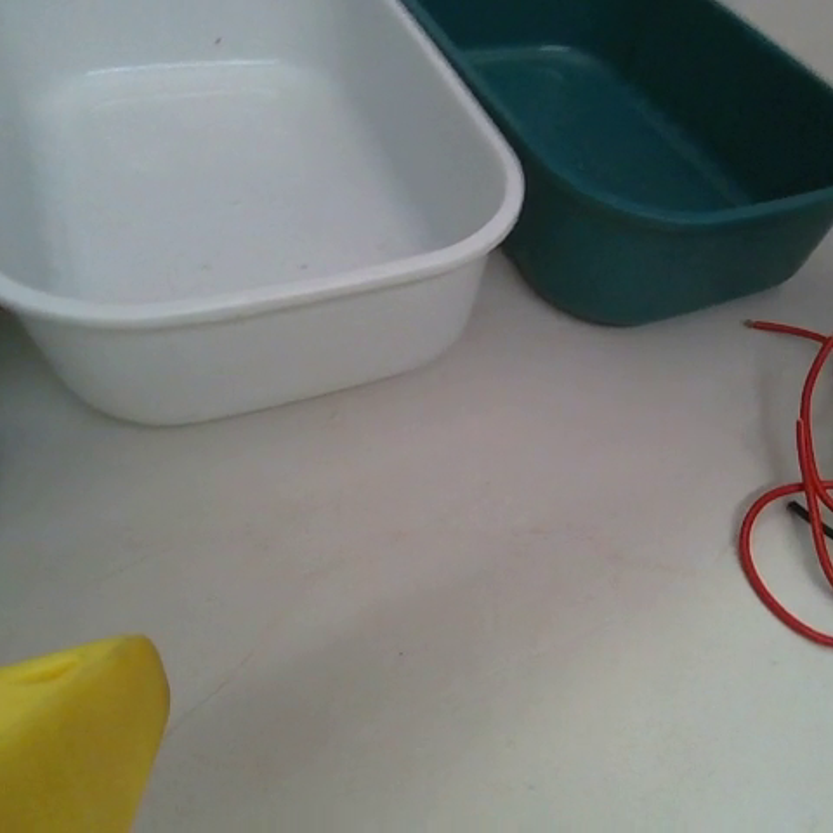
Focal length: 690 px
Measured against the claw, the teal tray at (703, 243) lies right.
Relative to the gripper, the white tray at (285, 294) is on the left.
Depth-wise, along the approach, the teal tray at (703, 243) lies in front of the fingers by 7 inches.
The fingertips would come level with the white tray at (285, 294) after a forward move of 4 inches.
Relative to where the jaws point in the wrist view, the teal tray at (703, 243) is 1 inch up.
